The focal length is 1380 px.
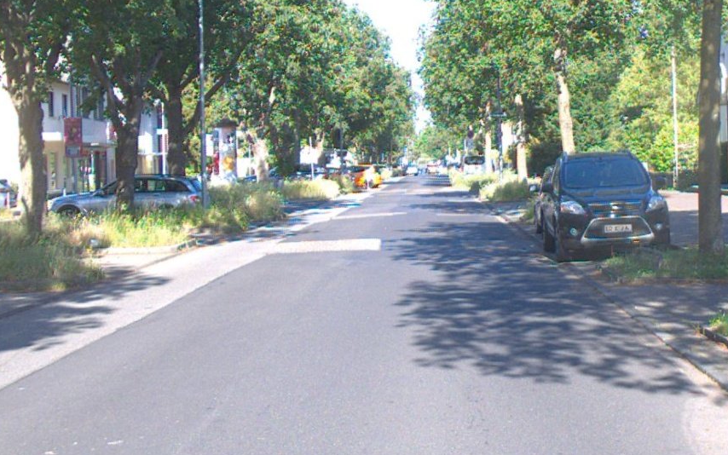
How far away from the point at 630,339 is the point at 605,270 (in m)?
7.32

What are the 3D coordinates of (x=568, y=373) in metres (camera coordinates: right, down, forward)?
(1.50, 1.02, 10.08)

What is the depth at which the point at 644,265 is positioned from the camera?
17601 millimetres

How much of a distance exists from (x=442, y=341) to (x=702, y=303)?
143 inches

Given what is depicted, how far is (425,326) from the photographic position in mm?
12899

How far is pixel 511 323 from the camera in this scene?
13.5 meters

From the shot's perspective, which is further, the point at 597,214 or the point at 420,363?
the point at 597,214

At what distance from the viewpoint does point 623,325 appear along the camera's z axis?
13075 millimetres

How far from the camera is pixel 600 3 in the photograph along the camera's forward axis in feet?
118

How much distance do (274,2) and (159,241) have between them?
15682mm

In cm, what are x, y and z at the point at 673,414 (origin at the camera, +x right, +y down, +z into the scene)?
(191, 110, 841)

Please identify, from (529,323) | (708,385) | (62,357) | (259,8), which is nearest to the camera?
(708,385)

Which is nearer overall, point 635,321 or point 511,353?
point 511,353

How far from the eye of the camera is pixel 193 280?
19.5m

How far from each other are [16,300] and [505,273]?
6490 millimetres

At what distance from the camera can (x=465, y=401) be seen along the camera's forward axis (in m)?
9.03

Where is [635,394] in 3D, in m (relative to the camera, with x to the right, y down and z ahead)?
(1.78, 1.05, 8.98)

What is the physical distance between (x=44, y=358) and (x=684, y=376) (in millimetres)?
5356

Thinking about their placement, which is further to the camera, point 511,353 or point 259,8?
point 259,8

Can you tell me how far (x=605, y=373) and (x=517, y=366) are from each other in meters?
0.78

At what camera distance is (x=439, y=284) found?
57.6 feet

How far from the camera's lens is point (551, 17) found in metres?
33.6

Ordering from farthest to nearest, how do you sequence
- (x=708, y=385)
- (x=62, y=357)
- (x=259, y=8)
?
(x=259, y=8) → (x=62, y=357) → (x=708, y=385)
